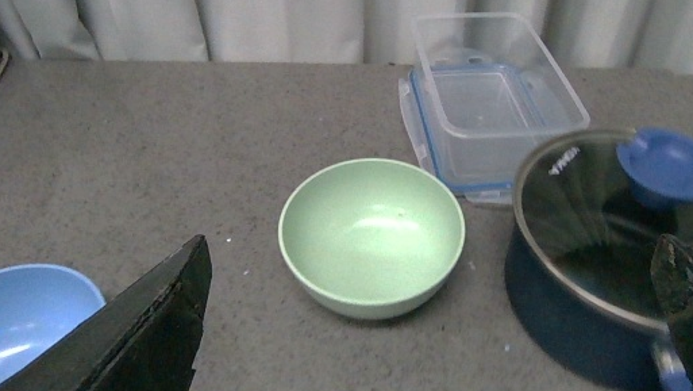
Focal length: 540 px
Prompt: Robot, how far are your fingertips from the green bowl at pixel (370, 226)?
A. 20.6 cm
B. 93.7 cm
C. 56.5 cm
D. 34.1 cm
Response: D

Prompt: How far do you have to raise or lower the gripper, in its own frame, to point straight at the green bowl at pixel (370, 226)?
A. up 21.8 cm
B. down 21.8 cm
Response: B

